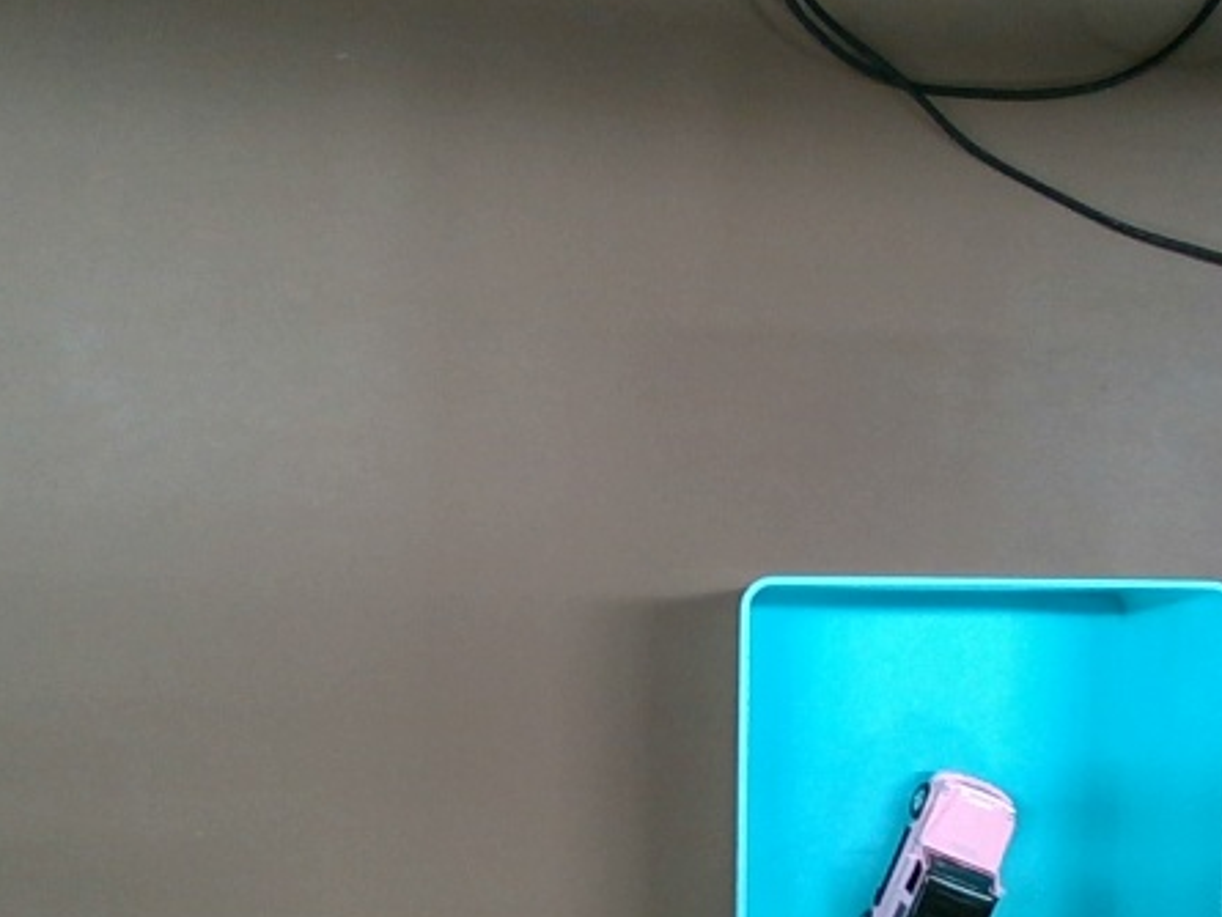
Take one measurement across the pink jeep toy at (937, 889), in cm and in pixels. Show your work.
Physical span: about 6.0 cm
Edge pixels: (888, 868), (991, 912)
Span in pixels = sqrt((991 - 888)^2 + (912 - 868)^2) = 112 px
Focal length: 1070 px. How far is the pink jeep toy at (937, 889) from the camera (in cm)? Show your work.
Distance = focal length * physical span / span in pixels = 1070 * 6.0 / 112 = 57.3 cm
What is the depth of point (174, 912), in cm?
60.0
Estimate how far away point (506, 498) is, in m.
0.59
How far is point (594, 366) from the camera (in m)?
0.59
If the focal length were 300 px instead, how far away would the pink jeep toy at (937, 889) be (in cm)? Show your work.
Distance = focal length * physical span / span in pixels = 300 * 6.0 / 112 = 16.1 cm
